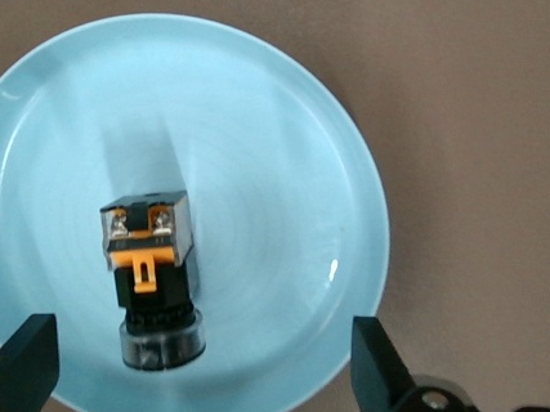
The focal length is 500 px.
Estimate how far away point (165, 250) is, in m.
0.191
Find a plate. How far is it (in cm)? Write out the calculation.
Position in the image: (14, 164)
Edges: (3, 76), (338, 373)
Size in the image = sqrt((338 - 3)^2 + (373 - 76)^2) = 448 px
Physical size ≈ 18.7 cm
Depth = focal length * physical size / size in the image = 500 * 18.7 / 448 = 20.9 cm
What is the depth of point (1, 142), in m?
0.217
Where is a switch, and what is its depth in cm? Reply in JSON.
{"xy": [152, 272], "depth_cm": 19.2}
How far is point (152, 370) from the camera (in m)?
0.196
